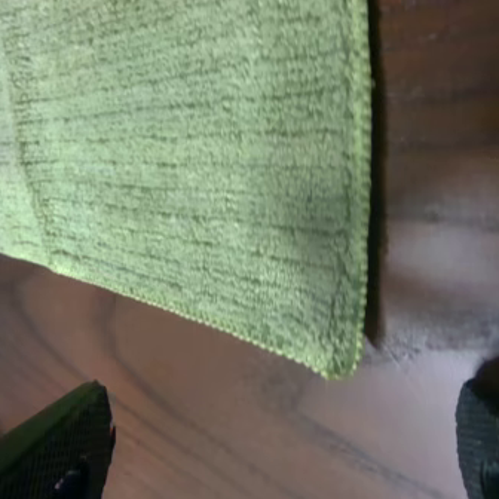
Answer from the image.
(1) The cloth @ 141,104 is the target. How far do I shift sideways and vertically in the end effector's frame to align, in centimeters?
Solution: left 3.8 cm; up 5.0 cm
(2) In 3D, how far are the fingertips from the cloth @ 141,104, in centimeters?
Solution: 9.1 cm
